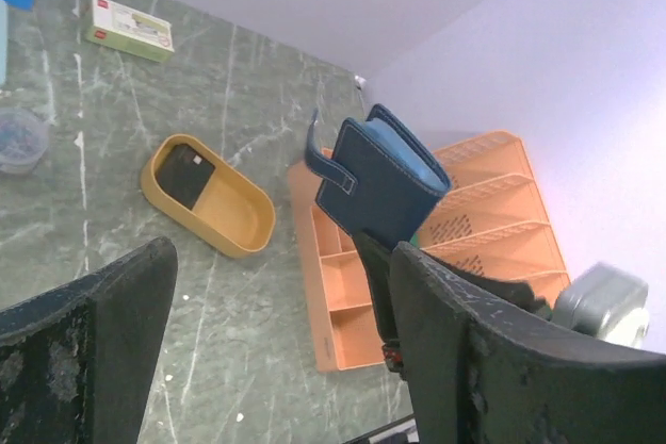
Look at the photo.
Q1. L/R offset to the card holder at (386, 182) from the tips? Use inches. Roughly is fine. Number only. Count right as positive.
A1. 2

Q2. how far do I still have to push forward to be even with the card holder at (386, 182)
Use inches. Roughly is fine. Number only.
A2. 4

